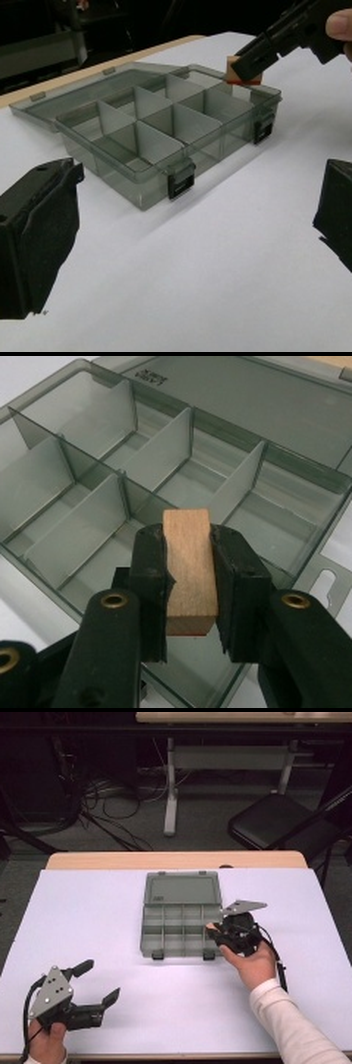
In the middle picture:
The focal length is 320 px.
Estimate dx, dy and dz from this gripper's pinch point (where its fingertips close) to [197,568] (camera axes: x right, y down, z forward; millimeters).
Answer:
(3, 3, -31)

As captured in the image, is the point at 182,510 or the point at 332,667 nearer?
the point at 332,667

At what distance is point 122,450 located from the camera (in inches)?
8.91

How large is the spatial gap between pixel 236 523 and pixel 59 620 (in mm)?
112

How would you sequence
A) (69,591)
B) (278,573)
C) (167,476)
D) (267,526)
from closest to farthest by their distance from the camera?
(278,573) → (69,591) → (267,526) → (167,476)

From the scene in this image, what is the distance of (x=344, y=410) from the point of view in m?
0.24

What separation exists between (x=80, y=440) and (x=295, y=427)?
0.496 feet

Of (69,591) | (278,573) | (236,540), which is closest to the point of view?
(236,540)

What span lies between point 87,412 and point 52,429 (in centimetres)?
4.0

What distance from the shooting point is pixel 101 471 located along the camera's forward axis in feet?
0.56

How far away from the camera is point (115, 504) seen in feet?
0.56

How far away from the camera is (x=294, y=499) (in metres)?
0.20

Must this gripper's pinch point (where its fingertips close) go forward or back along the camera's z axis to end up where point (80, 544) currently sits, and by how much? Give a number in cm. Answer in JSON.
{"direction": "forward", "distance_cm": 5.1}

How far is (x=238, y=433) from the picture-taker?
0.18m

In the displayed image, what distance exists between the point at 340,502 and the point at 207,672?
104 mm

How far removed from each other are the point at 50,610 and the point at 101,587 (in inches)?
1.15

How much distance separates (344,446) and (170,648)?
0.18m

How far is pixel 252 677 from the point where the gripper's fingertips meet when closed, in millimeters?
77

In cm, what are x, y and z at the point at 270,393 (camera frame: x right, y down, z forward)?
(7.4, -10.9, 25.5)

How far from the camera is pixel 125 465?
0.537 feet

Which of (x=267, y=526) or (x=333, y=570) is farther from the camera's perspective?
(x=267, y=526)

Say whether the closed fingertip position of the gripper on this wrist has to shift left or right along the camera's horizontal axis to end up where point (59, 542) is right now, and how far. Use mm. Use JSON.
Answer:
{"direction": "left", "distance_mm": 58}

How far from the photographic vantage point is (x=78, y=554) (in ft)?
0.55

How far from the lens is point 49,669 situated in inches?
2.41

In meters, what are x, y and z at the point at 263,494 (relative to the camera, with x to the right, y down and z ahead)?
(0.054, -0.023, 0.202)

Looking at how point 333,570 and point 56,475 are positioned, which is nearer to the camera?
point 333,570

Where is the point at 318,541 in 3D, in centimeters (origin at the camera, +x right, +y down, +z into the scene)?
(6.1, 0.4, 14.0)
